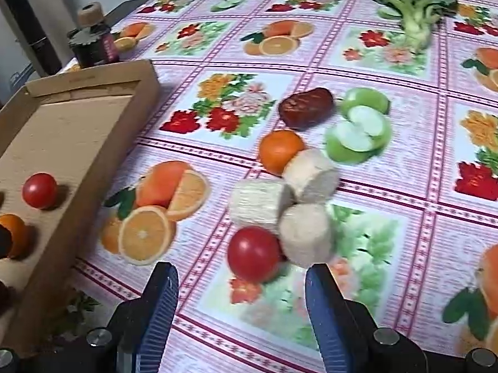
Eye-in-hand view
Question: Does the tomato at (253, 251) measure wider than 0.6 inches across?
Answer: Yes.

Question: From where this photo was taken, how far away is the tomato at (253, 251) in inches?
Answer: Around 6.8 inches.

